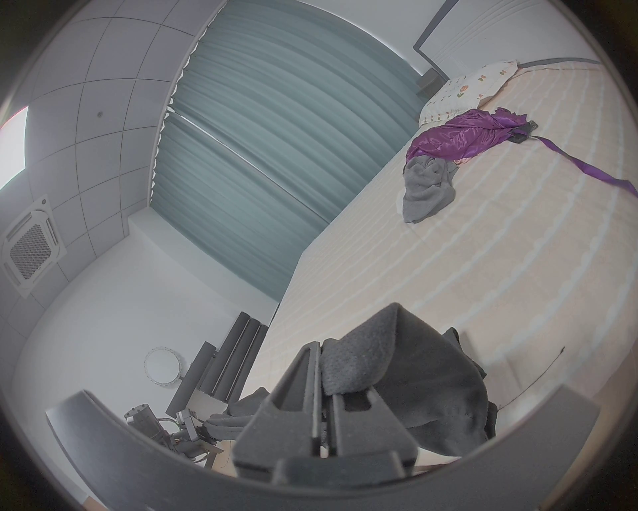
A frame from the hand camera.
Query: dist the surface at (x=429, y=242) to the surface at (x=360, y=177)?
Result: around 1.39 meters
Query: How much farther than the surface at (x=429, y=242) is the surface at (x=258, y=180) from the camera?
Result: around 1.35 meters
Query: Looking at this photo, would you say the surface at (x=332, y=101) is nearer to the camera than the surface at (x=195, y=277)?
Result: yes
